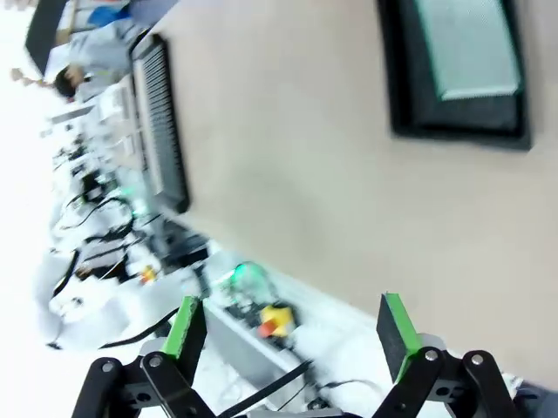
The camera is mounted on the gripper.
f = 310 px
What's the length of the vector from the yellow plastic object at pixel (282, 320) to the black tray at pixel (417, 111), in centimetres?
My estimate is 68.7 cm.

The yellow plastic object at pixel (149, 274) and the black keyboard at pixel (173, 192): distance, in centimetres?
About 151.7 cm, straight-line.

